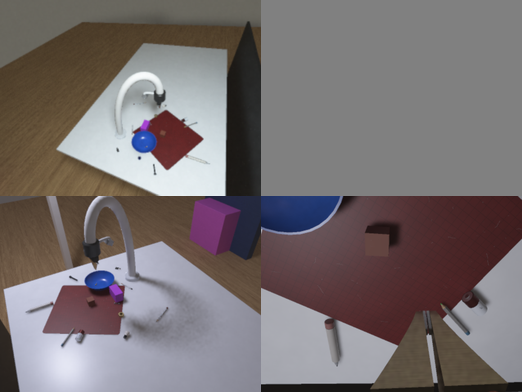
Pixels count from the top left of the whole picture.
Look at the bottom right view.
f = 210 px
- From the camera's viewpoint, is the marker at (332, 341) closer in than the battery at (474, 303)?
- no
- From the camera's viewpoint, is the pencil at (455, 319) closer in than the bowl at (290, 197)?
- no
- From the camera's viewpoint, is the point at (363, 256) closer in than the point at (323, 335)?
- yes
